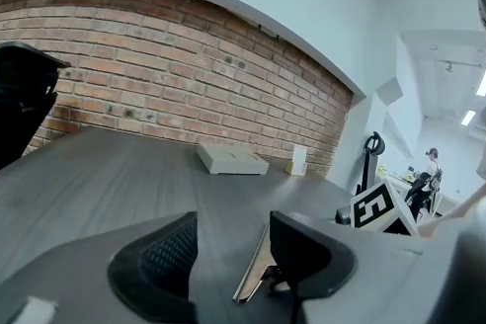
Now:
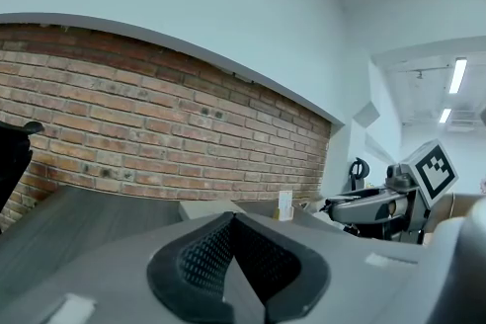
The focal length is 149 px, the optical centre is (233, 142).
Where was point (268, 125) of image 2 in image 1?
[289, 83]
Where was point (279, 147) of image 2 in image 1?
[298, 107]
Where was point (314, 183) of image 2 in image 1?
[328, 151]
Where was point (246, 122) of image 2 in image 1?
[268, 76]
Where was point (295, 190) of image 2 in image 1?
[309, 153]
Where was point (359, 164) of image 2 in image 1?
[375, 139]
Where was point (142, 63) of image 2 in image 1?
[169, 11]
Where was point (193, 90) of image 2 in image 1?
[217, 38]
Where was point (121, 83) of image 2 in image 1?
[148, 28]
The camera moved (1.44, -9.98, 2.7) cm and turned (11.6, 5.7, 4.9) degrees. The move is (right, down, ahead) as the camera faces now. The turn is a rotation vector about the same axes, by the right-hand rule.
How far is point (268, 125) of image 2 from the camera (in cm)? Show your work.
Match in image 1: (289, 83)
Lens distortion: too large to triangulate
Depth by eye ≈ 86.4 cm
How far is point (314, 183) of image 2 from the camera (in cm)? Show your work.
Match in image 1: (328, 151)
Lens distortion: too large to triangulate
Depth by eye ≈ 114.5 cm
